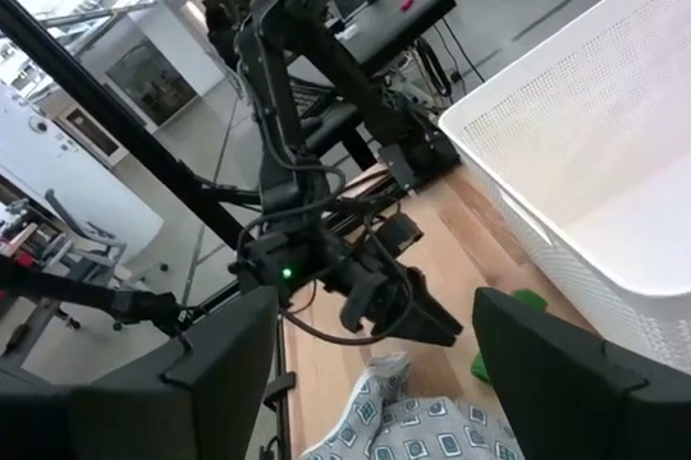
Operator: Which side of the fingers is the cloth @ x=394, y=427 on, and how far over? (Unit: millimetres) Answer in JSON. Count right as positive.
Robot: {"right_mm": 40}
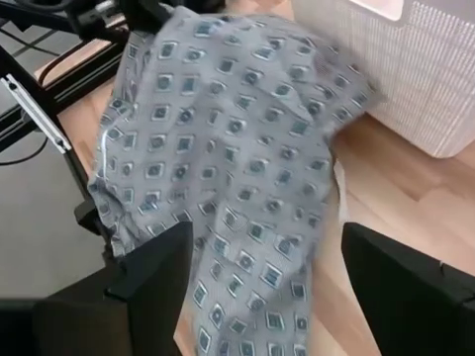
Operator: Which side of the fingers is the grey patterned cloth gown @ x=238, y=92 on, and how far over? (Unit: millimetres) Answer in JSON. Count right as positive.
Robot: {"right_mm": -10}
